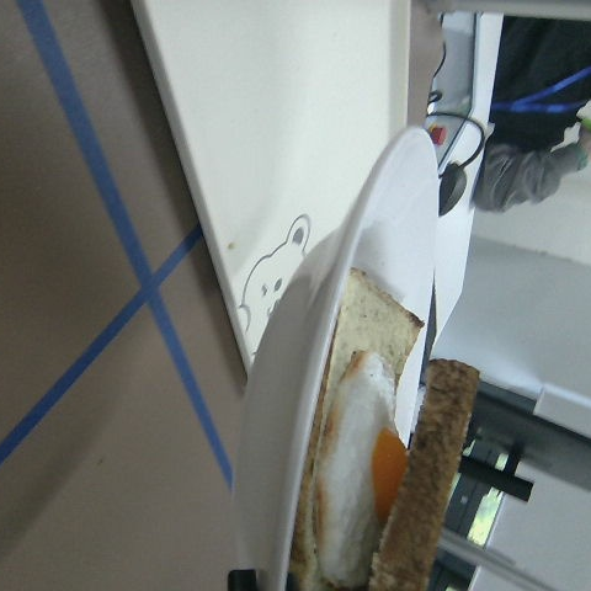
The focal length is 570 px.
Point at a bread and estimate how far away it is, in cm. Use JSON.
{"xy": [410, 538], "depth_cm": 14.1}
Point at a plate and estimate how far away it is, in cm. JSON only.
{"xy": [385, 237], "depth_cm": 25.1}
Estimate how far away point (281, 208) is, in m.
0.393
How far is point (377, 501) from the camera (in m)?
0.157
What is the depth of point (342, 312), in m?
0.181
